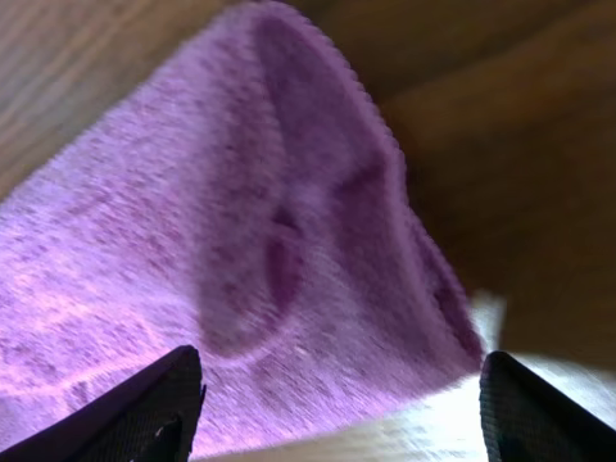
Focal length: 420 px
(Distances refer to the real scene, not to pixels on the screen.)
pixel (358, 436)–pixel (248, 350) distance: 0.044 meters
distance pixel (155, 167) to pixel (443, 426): 0.112 meters
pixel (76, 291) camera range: 0.161 meters
